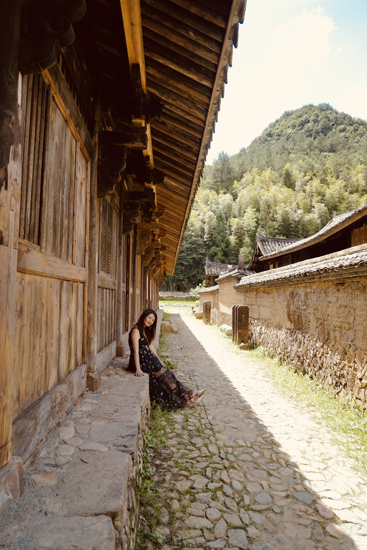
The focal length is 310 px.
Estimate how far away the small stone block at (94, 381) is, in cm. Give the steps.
Edges: (95, 371), (95, 391)
Actual size: about 19.9 cm
Size in pixels = 391 - 371 = 20 px
Depth = focal length * actual size / size in pixels = 310 * 19.9 / 20 = 308.4 cm
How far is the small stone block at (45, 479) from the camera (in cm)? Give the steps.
Edges: (30, 478), (57, 476)
Actual size: about 14.1 cm
Size in pixels = sqrt((57 - 30)^2 + (478 - 476)^2) = 27 px
Depth = focal length * actual size / size in pixels = 310 * 14.1 / 27 = 161.9 cm
